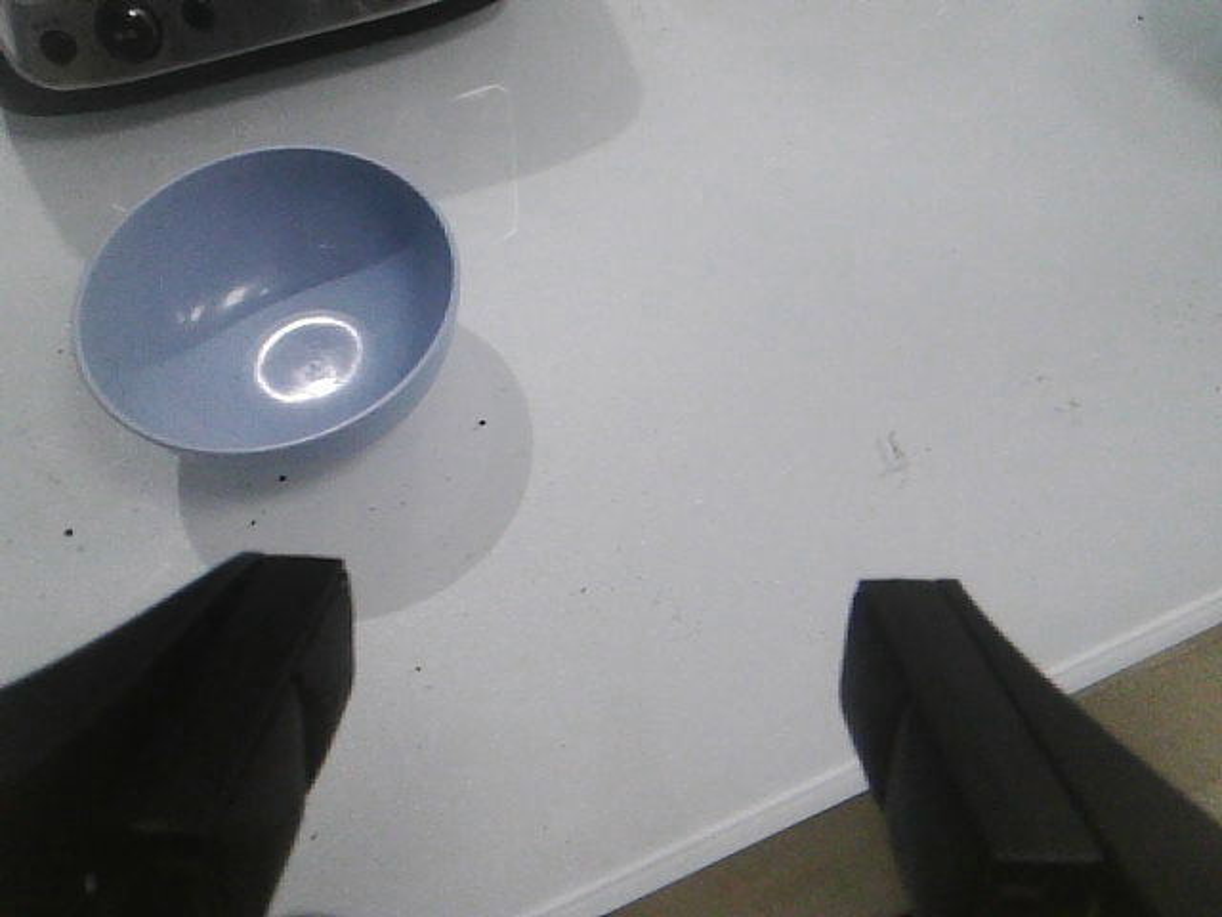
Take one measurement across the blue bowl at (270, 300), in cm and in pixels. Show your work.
Physical size ≈ 13.3 cm
Edge pixels: (78, 338), (456, 263)
Size in the image = √((456 − 78)² + (338 − 263)²) = 385 px
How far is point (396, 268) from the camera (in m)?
0.39
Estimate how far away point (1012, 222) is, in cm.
41.7
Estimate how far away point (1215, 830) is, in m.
0.07
